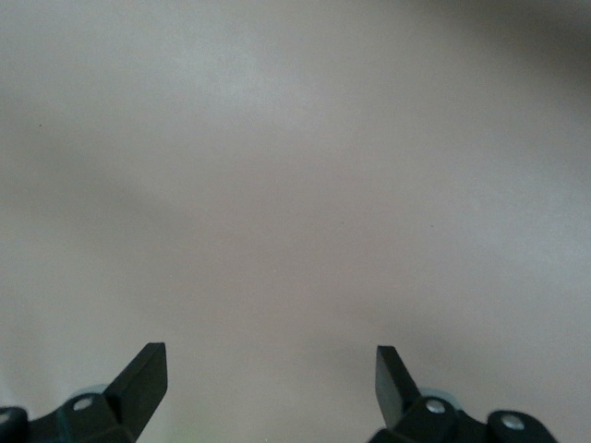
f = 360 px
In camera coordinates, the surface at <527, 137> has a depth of 19.0 in.
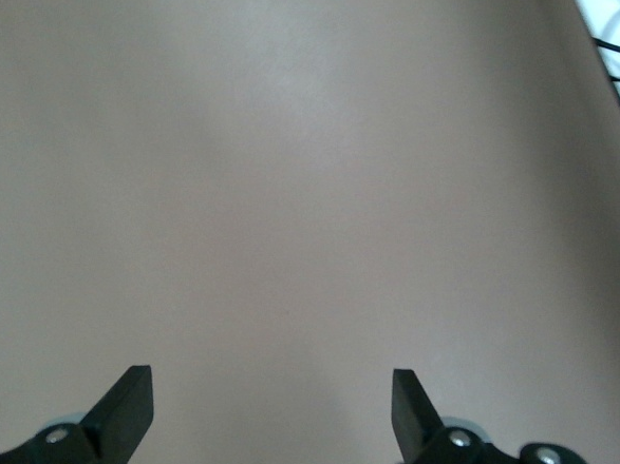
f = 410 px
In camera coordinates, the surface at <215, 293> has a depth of 17.5 in.
